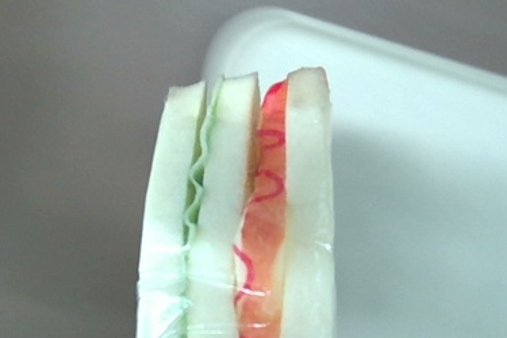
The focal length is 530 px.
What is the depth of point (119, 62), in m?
0.290
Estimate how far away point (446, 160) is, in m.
0.294
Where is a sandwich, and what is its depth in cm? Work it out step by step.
Location: (237, 260)
Opposite edges: (138, 304), (333, 304)
Apparent span = 333 − 138 = 195 px
Real span ≈ 4.6 cm
Distance from the camera = focal length × real span ÷ apparent span = 530 × 4.6 ÷ 195 = 12.5 cm
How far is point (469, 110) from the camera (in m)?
0.285
